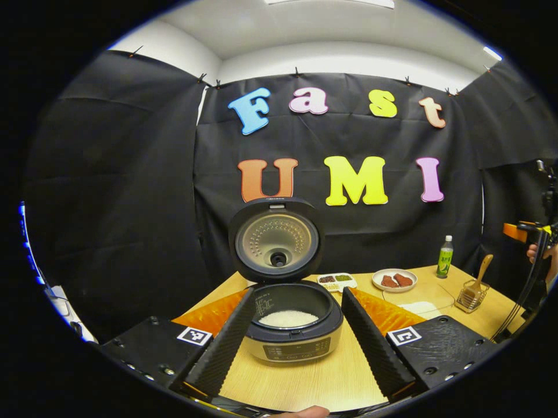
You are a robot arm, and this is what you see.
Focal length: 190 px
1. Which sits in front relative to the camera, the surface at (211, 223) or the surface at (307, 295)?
That's the surface at (307, 295).
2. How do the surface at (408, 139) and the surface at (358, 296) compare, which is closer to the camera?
The surface at (358, 296) is in front.
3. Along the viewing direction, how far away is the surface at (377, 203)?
35.8 inches from the camera.
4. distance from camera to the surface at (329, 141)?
It's 37.1 inches away.
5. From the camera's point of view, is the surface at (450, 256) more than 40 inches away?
no
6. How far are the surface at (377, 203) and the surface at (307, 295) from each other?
The distance is about 28.7 inches.
